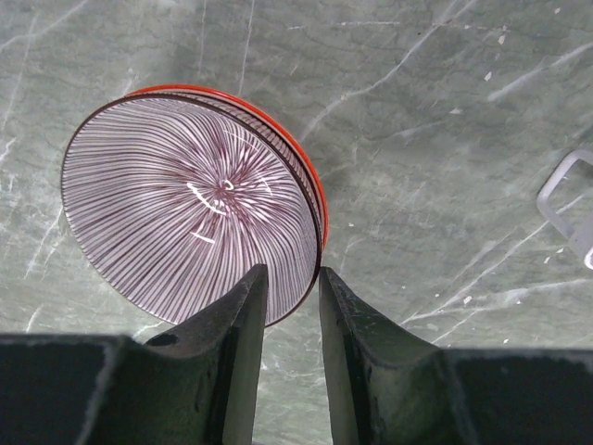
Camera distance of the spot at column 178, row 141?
16.6cm
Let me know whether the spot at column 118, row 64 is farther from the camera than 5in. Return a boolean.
True
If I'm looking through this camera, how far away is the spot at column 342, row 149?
19.9cm
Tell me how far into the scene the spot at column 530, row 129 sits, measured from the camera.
18.1cm
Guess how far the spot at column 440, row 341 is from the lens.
26.2cm
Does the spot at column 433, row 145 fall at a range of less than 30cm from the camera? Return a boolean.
True
